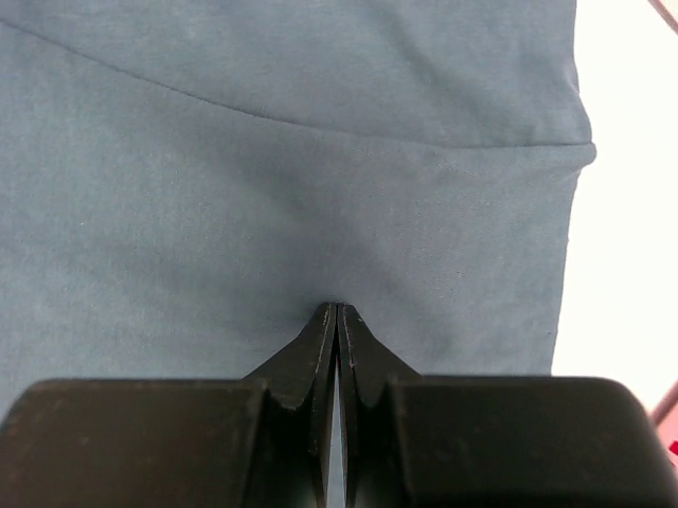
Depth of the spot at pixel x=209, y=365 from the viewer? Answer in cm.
14.2 centimetres.
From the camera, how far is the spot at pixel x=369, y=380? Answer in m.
0.078 metres.
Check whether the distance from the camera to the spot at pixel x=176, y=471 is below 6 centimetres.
Yes.
